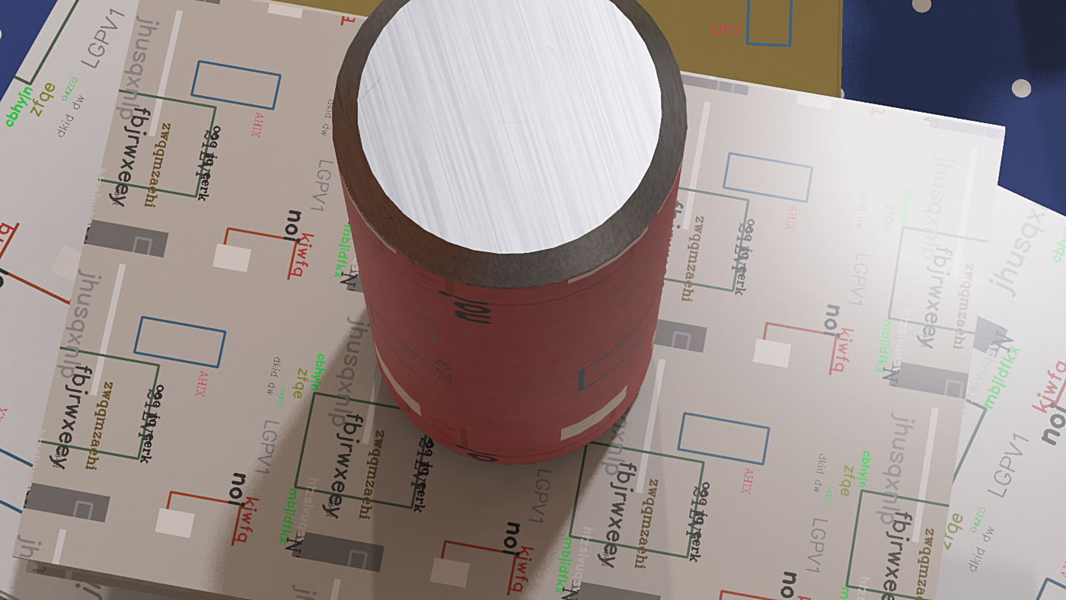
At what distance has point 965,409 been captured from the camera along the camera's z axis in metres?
0.631

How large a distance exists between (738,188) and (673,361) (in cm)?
3.7

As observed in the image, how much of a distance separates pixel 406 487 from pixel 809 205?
95 millimetres

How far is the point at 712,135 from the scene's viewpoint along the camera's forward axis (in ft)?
1.947

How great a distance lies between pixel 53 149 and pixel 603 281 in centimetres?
21.6

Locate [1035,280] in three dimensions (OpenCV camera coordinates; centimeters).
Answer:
(10.4, -0.4, 63.8)

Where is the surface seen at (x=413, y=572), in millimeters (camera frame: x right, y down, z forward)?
(-22, 51, 571)

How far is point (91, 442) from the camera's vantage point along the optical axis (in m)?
0.578

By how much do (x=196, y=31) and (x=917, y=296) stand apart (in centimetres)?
14.9

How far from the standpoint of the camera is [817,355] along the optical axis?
58.2cm

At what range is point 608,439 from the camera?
57.8cm

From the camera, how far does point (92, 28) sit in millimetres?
652

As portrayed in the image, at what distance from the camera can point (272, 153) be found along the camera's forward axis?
0.592 metres

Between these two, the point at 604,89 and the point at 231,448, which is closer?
the point at 604,89

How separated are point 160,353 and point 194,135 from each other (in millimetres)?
44

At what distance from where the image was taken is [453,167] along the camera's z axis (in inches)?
17.77

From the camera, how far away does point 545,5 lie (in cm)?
45.8

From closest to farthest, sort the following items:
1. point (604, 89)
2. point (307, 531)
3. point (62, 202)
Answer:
point (604, 89)
point (307, 531)
point (62, 202)

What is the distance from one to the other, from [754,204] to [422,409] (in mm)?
82

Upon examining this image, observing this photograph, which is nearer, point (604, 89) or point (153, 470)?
point (604, 89)

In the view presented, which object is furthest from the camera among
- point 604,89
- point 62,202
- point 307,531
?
point 62,202

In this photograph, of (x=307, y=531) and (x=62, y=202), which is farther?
(x=62, y=202)

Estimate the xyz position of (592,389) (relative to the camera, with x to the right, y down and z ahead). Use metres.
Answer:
(0.010, 0.015, 0.530)
